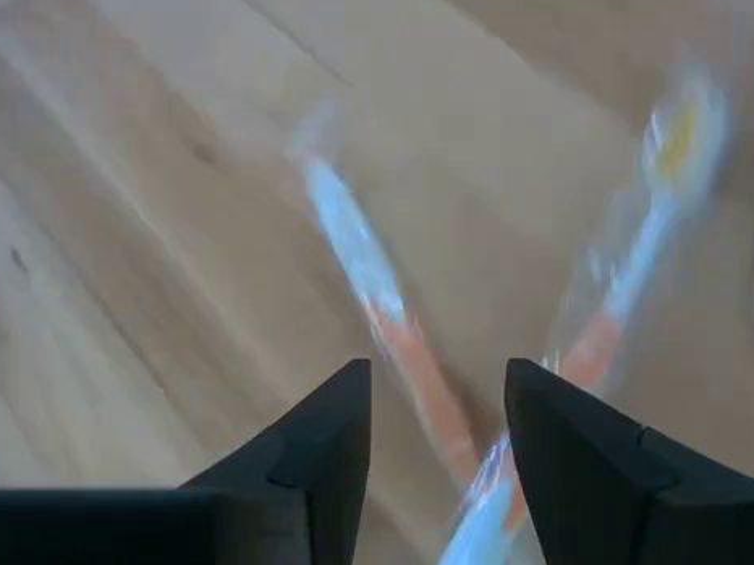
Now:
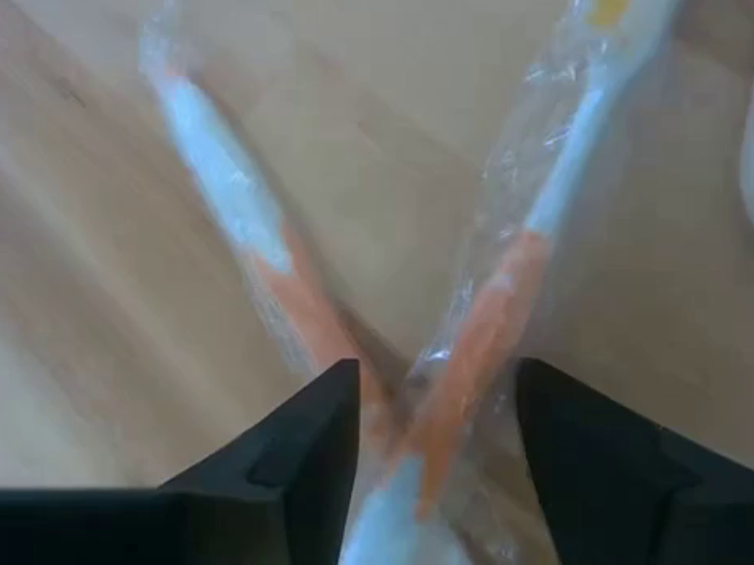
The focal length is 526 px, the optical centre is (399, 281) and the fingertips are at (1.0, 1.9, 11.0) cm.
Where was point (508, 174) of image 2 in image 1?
[594, 268]
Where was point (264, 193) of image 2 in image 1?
[382, 256]
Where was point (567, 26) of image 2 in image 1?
[642, 169]
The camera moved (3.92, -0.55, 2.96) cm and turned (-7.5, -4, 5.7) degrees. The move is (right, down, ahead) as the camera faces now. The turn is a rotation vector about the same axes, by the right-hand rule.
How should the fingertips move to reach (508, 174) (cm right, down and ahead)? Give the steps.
Match in image 1: (594, 268)
Lens distortion: small
With the camera's turn undone = (594, 268) rotated by (7.5, 4, -5.7) degrees = (634, 175)
Parallax in x = 634 − 508 = 126 px
Pixels from centre = 634 − 399 = 235 px
Depth = (focal length × move right − pixels from centre × move ahead) ÷ parallax = (526 × 3.92 − 235 × 2.96) ÷ 126 = (2061.92 − 695.6) ÷ 126 = 1366.32 ÷ 126 = 10.8 cm
Right of the camera = (x − centre x) × depth ÷ focal length = (508 − 399) × 10.8 ÷ 526 = 2.2 cm
Down from the camera = (y − centre y) × depth ÷ focal length = (174 − 281) × 10.8 ÷ 526 = -2.2 cm
From the fingertips = (right, down, depth) − fingertips = (2.2, -2.2, 10.8) − (1.0, 1.9, 11.0) = (1.2, -4.1, -0.2) cm
Between the fingers? no
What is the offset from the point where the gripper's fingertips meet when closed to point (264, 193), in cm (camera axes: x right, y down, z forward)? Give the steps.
Match in image 1: (382, 256)
Lens distortion: small
With the camera's turn undone = (382, 256) rotated by (7.5, 4, -5.7) degrees = (413, 186)
Parallax in x = 413 − 264 = 149 px
Pixels from centre = 413 − 399 = 14 px
Depth = (focal length × move right − pixels from centre × move ahead) ÷ parallax = (526 × 3.92 − 14 × 2.96) ÷ 149 = (2061.92 − 41.44) ÷ 149 = 2020.48 ÷ 149 = 13.6 cm
Right of the camera = (x − centre x) × depth ÷ focal length = (264 − 399) × 13.6 ÷ 526 = -3.5 cm
Down from the camera = (y − centre y) × depth ÷ focal length = (193 − 281) × 13.6 ÷ 526 = -2.3 cm
From the fingertips = (right, down, depth) − fingertips = (-3.5, -2.3, 13.6) − (1.0, 1.9, 11.0) = (-4.5, -4.2, 2.6) cm
Between the fingers? no
